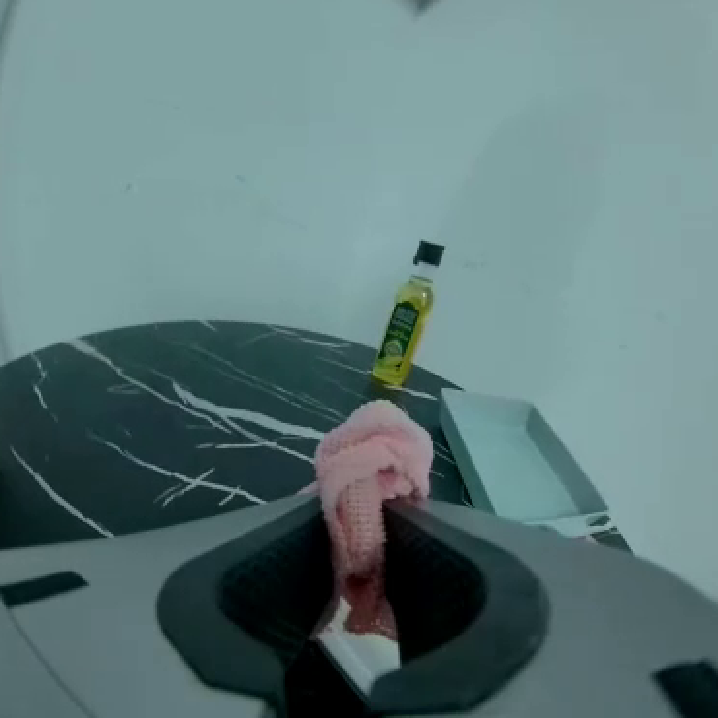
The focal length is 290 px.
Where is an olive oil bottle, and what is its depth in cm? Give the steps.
Pixel: (416, 297)
Edges: (386, 383), (433, 243)
Size in pixels = √((433 - 386)² + (383 - 243)²) = 148 px
Physical size ≈ 20.7 cm
Depth = focal length × physical size / size in pixels = 290 × 20.7 / 148 = 40.6 cm
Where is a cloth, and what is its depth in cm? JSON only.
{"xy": [377, 455], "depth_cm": 9.7}
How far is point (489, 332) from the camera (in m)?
0.64
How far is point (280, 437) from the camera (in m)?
0.29
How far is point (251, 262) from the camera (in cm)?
70.1
